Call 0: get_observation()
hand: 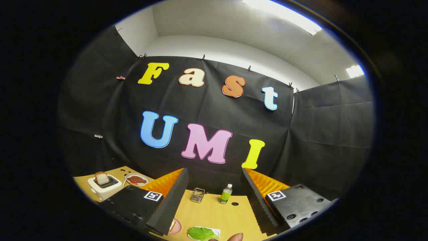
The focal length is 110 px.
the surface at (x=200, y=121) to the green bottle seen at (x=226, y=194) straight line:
63.7 centimeters
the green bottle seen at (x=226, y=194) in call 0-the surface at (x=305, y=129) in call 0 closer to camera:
The green bottle seen at (x=226, y=194) in call 0
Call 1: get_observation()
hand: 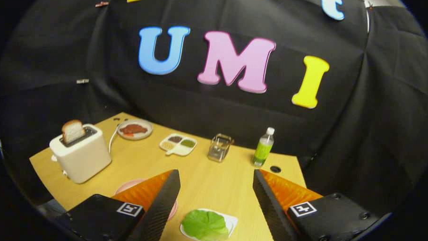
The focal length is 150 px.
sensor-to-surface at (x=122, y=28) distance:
73.7 centimeters
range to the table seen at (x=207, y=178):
55.1 centimeters
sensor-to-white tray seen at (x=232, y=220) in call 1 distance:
36.3 centimeters
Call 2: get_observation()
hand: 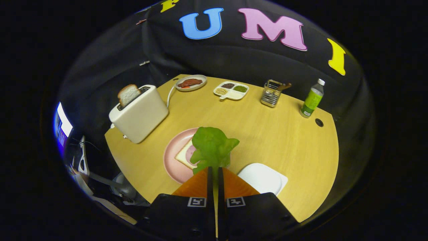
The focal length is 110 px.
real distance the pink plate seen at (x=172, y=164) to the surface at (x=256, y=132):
29.2 centimeters
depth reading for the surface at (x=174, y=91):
60.0 centimeters
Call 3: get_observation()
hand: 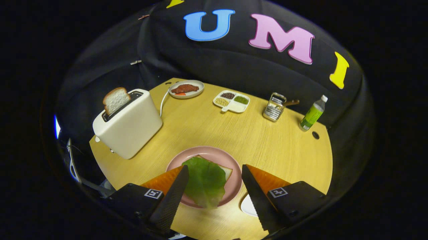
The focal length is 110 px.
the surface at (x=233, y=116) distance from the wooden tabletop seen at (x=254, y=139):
14.6 centimeters
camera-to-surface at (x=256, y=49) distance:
40.5 centimeters
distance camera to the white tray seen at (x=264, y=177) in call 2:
24.2 centimeters
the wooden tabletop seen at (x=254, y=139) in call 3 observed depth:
36.1 centimeters
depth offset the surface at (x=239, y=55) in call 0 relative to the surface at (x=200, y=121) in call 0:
23.6 centimeters
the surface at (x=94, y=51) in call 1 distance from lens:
81.8 centimeters
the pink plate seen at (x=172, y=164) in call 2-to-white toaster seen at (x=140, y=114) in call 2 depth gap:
4.2 centimeters
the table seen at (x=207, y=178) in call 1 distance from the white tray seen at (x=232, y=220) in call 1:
22.2 centimeters
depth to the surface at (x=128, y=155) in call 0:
75.2 centimeters
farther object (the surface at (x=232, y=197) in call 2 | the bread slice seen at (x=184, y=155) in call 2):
The bread slice seen at (x=184, y=155) in call 2
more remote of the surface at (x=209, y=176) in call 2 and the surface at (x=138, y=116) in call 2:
The surface at (x=138, y=116) in call 2
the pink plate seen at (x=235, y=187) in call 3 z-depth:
23.5 centimeters
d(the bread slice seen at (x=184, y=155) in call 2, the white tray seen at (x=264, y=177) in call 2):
22.9 centimeters
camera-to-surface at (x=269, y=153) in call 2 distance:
29.9 centimeters
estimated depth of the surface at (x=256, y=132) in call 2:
35.7 centimeters
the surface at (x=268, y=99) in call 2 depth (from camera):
42.8 centimeters
